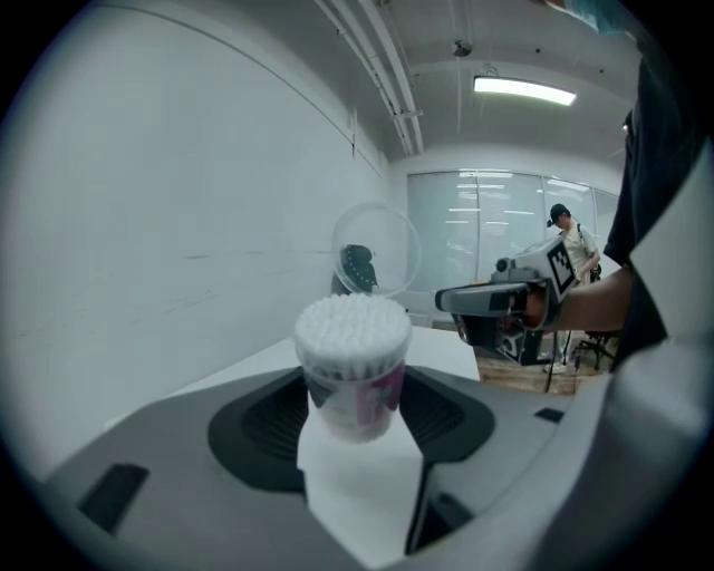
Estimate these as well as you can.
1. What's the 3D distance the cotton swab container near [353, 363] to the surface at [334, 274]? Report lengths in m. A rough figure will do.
1.2 metres
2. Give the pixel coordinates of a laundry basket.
laundry basket not found
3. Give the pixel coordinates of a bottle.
not in the image
